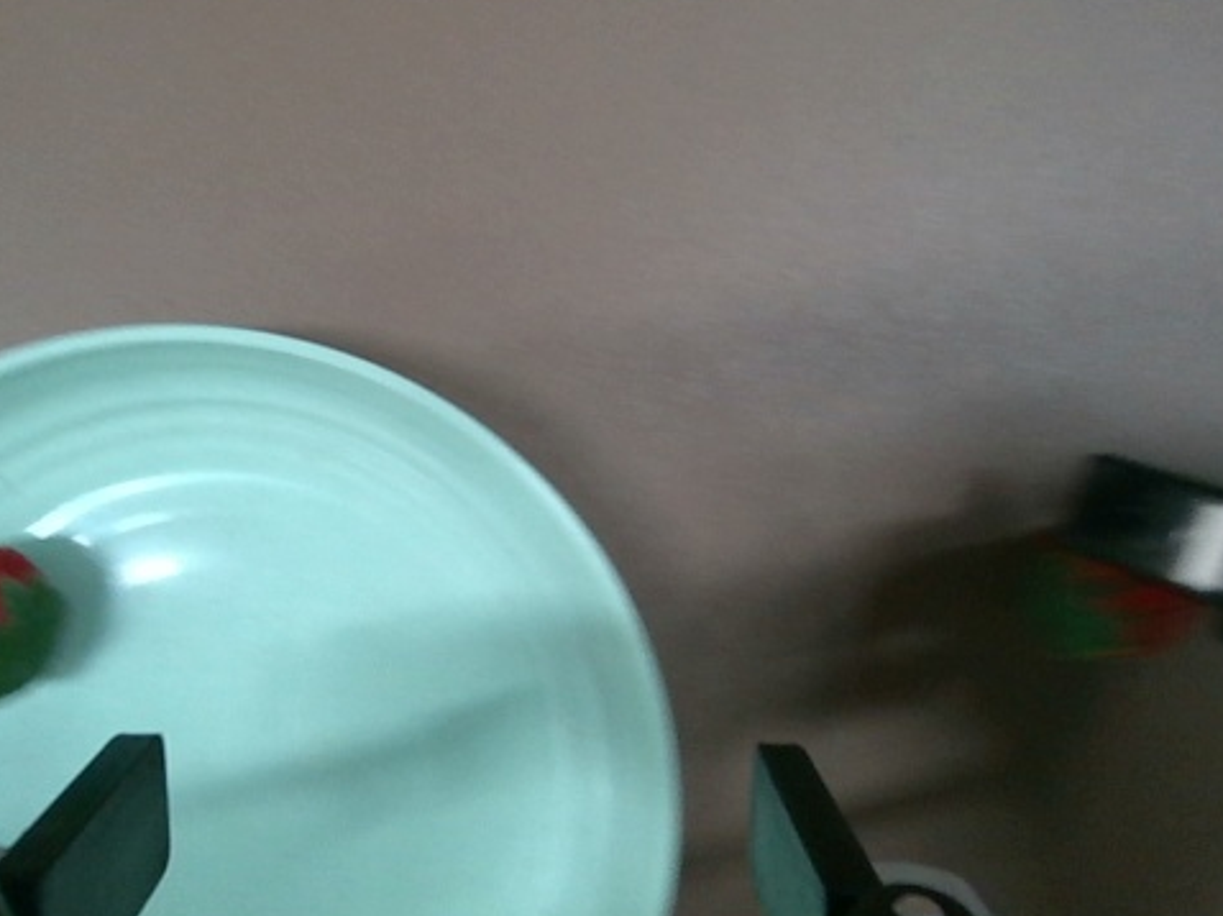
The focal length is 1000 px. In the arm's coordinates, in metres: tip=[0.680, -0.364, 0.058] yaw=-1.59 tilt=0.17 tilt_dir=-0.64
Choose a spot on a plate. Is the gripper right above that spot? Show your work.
Plate: pixel (379, 643)
Spot straight below the gripper: (452, 715)
Error right in the image ≈ -0.015 m
Error up in the image ≈ 0.017 m
Image right, in the arm's axes = (cos(yaw), sin(yaw)) = (cos(-1.59), sin(-1.59)) = (-0.019, -1.000)
Image up, in the arm's axes = (-sin(yaw), cos(yaw)) = (1.000, -0.019)
Move = error right × image right + error up × image up = -0.015 × (-0.019, -1.000) + 0.017 × (1.000, -0.019) = (0.017, 0.015) m
New position = tip + move = (0.680, -0.364) + (0.017, 0.015) = (0.697, -0.349) m
Distance to move = √(0.017² + 0.015²) = 0.023 m
Lined up (within 0.02 m)? 0.023 ≥ 0.02, so no
